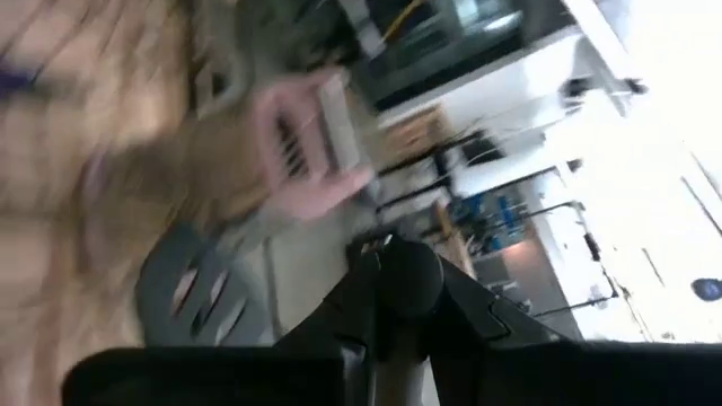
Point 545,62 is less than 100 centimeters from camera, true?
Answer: No.
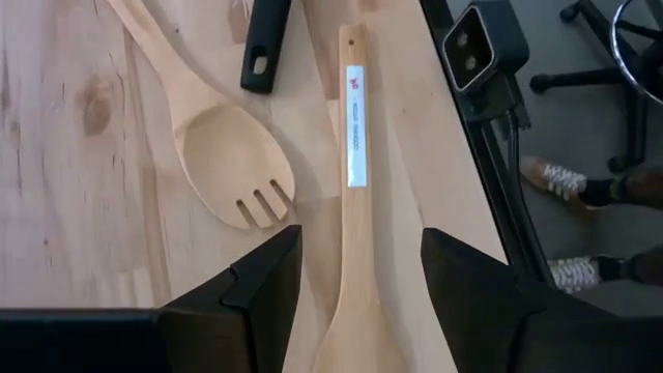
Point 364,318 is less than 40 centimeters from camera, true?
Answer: Yes.
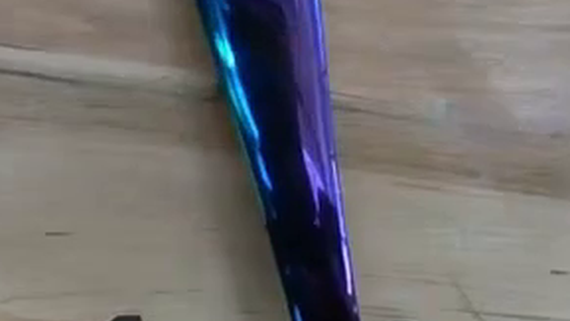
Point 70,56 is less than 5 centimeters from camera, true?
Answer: No.
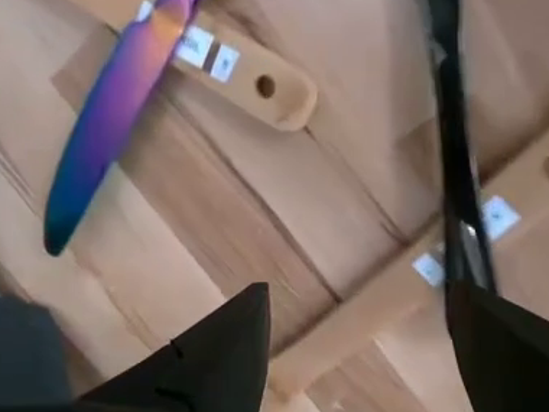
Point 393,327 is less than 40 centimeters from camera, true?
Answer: Yes.
